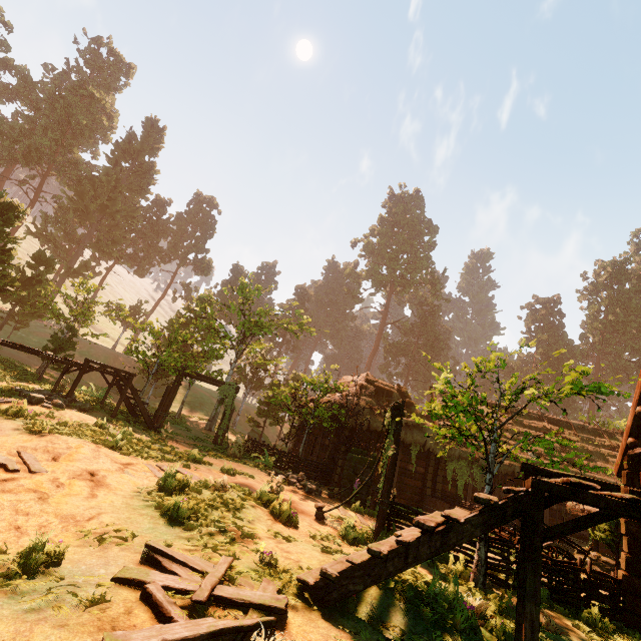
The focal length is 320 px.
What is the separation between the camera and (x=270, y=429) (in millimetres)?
47438

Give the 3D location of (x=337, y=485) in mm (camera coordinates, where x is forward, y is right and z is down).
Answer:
(16000, 825, 8225)

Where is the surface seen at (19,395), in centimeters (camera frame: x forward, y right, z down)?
(1158, -1087, 270)

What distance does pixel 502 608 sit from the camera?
565 centimetres

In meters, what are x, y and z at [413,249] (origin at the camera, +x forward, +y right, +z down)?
(60.38, 17.45, -13.30)

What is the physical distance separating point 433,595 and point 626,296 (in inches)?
2710

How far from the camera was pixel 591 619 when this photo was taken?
6.38 meters

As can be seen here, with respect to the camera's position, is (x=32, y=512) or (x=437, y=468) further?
(x=437, y=468)

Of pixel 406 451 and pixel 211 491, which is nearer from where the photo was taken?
pixel 211 491

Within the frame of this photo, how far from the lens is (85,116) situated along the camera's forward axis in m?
44.4

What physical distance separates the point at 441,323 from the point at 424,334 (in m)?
11.8

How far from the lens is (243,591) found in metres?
3.62

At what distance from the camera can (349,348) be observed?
67938mm

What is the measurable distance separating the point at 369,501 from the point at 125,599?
13332 millimetres

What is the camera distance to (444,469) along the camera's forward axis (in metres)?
18.9

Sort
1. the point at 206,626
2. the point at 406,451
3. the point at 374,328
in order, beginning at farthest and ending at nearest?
1. the point at 374,328
2. the point at 406,451
3. the point at 206,626

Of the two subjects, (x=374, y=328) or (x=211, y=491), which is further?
(x=374, y=328)

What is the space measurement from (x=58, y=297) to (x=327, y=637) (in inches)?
2914

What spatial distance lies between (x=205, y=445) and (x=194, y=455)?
727cm

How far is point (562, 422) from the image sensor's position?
874 inches

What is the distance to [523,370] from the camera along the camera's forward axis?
2197 inches

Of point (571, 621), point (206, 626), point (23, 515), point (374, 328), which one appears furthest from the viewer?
point (374, 328)

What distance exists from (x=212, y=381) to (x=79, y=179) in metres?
36.9
